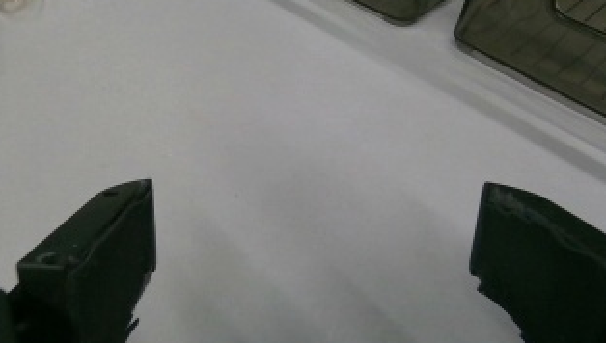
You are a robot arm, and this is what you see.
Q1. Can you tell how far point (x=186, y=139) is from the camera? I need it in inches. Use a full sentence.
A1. In camera coordinates, point (x=186, y=139) has a depth of 6.5 inches.

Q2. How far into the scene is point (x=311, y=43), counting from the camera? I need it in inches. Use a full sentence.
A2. From the lens, point (x=311, y=43) is about 8.2 inches away.

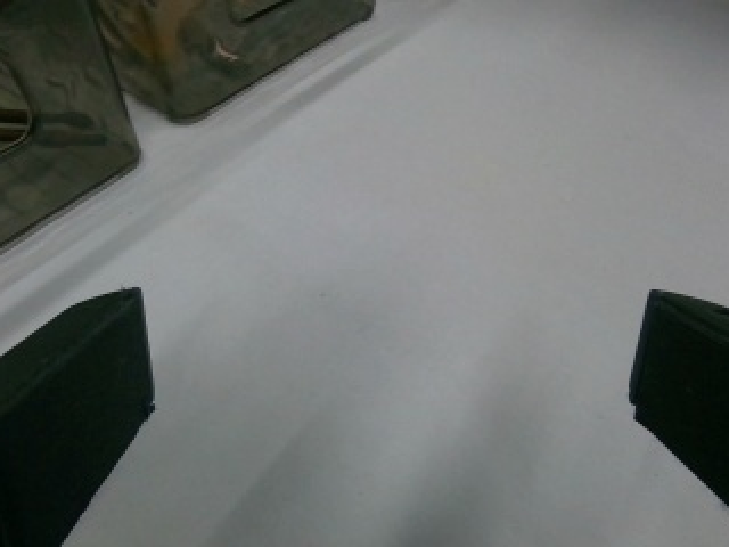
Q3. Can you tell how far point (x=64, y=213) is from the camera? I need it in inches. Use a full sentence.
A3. In camera coordinates, point (x=64, y=213) has a depth of 7.0 inches.

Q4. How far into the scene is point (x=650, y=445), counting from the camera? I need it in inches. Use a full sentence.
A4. From the lens, point (x=650, y=445) is about 5.5 inches away.

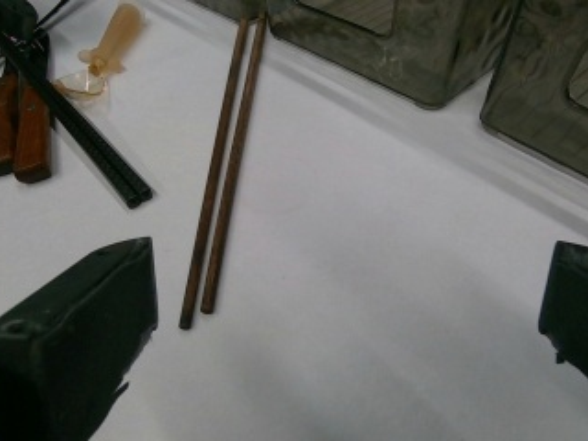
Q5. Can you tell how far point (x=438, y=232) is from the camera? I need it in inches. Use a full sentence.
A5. In camera coordinates, point (x=438, y=232) has a depth of 6.6 inches.

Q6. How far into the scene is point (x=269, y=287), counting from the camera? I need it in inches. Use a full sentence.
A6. From the lens, point (x=269, y=287) is about 6.2 inches away.

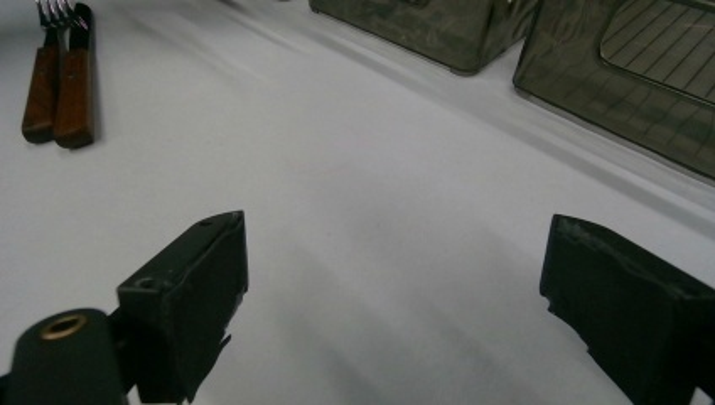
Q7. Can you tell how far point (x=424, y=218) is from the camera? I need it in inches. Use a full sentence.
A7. In camera coordinates, point (x=424, y=218) has a depth of 6.0 inches.

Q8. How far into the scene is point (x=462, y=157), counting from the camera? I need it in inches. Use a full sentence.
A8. From the lens, point (x=462, y=157) is about 6.8 inches away.

